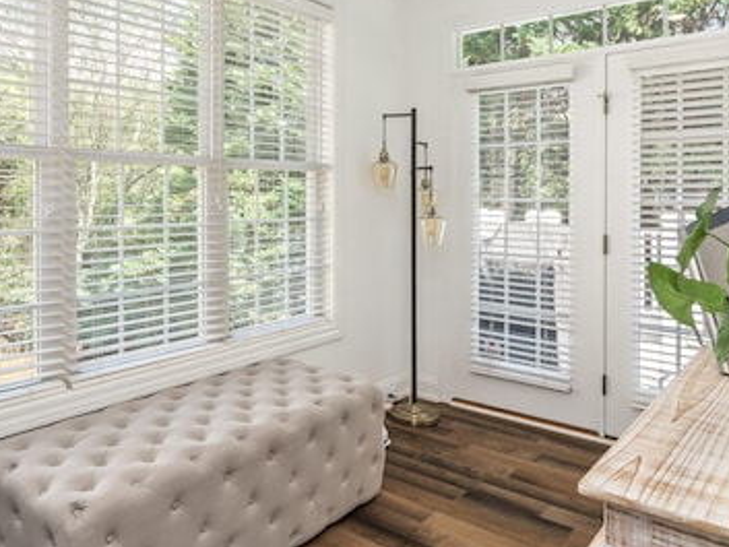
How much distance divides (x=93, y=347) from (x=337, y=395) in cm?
104

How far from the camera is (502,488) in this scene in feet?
10.1

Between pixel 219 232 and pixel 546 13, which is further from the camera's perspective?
pixel 546 13

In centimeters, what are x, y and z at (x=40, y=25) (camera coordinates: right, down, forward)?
(-120, -92, 200)

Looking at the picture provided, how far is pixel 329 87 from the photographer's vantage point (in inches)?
137

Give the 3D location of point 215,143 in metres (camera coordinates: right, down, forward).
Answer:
(-0.72, -0.62, 2.78)

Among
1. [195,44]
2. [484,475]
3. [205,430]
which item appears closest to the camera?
[205,430]

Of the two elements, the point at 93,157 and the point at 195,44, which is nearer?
the point at 93,157

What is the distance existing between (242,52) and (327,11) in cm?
74

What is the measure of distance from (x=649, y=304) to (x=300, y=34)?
93.9 inches

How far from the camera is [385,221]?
13.1 feet

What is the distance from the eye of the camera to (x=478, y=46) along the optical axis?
3.92m

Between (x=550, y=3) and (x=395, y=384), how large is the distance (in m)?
2.54

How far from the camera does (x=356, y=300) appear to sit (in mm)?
3805

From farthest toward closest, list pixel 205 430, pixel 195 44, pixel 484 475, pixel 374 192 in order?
pixel 374 192, pixel 484 475, pixel 195 44, pixel 205 430

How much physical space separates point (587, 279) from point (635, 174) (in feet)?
2.06

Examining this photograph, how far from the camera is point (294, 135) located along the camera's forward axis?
3.30m

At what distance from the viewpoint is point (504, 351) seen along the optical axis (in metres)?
4.03

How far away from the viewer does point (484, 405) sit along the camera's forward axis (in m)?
4.15

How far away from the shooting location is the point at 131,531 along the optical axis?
1.74 metres

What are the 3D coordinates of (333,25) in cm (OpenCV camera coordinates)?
(-19, -145, 345)

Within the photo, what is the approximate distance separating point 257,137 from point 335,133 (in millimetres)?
623

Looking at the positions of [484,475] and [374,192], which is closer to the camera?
[484,475]
